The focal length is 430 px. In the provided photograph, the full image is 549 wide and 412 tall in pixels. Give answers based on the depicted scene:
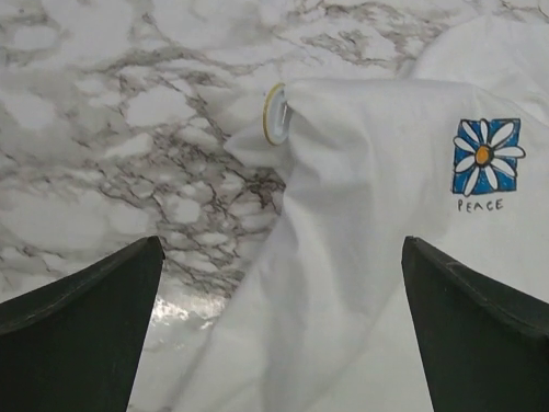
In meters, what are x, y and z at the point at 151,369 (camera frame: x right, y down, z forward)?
(-0.089, 0.118, 0.318)

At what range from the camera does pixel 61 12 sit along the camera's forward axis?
0.395 meters

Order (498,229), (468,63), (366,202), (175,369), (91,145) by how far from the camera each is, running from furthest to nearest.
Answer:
(468,63) > (498,229) > (91,145) > (175,369) > (366,202)

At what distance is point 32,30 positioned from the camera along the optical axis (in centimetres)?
38.5

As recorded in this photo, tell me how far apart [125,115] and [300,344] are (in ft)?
0.787

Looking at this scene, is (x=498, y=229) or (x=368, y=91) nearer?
(x=368, y=91)

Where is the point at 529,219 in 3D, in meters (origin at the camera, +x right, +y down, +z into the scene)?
(0.244, 0.013, 0.395)

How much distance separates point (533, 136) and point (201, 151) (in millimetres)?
319

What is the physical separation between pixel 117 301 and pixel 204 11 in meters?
0.371

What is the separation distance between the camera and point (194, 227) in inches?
13.90

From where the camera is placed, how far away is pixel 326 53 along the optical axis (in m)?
0.423

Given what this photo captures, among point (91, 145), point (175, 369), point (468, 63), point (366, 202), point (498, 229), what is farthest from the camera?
point (468, 63)

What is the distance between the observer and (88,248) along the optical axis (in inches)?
13.26

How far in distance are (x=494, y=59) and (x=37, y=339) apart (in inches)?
19.78

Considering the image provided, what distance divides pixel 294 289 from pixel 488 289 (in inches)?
9.35

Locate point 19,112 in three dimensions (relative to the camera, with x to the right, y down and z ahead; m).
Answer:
(-0.210, -0.078, 0.361)

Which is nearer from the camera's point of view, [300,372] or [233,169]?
[300,372]

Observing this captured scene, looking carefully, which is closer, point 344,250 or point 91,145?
point 344,250

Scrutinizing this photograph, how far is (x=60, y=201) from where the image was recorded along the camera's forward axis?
345 millimetres

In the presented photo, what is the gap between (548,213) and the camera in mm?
399

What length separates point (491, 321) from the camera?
81 millimetres

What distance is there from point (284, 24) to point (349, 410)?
355mm

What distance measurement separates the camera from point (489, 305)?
8.6 centimetres
